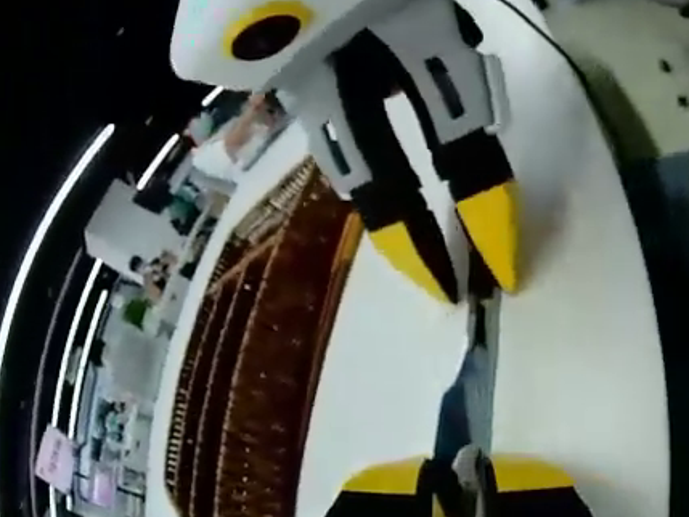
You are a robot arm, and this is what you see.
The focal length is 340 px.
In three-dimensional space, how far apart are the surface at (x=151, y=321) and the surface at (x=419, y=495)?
~2.721 m

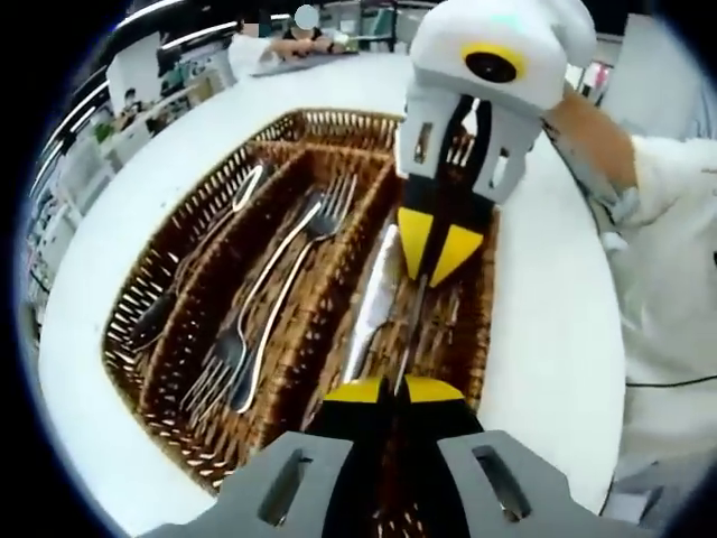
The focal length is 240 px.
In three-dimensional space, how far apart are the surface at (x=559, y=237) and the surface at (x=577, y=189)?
~0.182 m

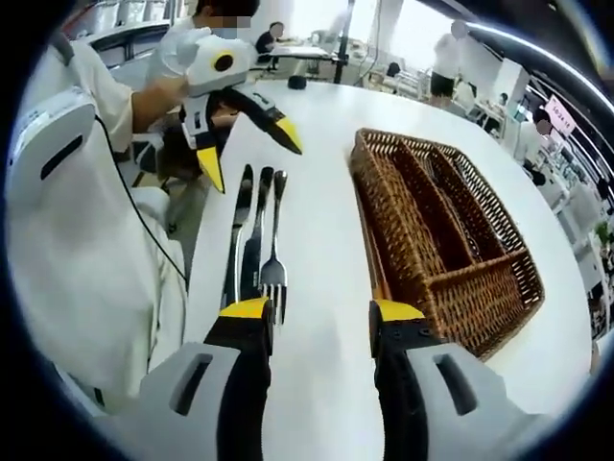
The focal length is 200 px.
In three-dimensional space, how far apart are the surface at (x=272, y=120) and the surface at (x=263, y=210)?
~0.108 m

